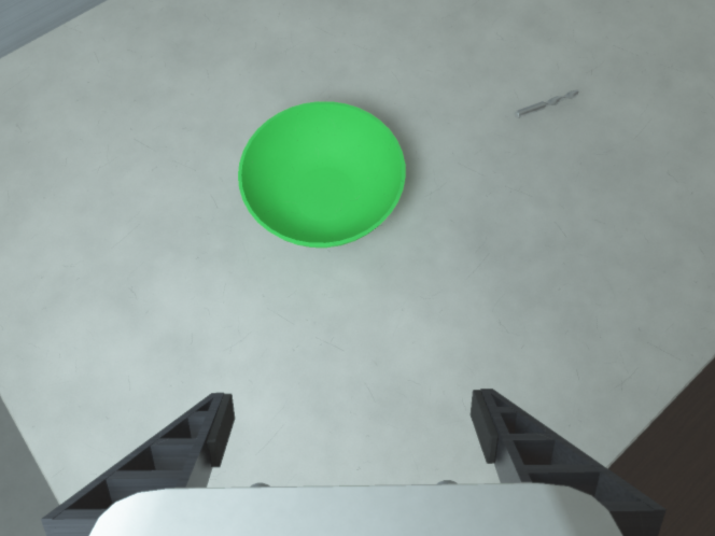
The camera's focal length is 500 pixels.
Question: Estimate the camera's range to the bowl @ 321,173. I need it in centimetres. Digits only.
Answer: 45.8

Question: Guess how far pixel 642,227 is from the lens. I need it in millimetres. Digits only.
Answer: 442

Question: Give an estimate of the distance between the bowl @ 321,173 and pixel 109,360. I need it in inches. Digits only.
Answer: 9.5

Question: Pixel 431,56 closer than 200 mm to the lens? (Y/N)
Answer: N

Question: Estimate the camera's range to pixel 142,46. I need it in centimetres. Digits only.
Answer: 51.8

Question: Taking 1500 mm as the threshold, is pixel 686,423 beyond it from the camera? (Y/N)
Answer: N

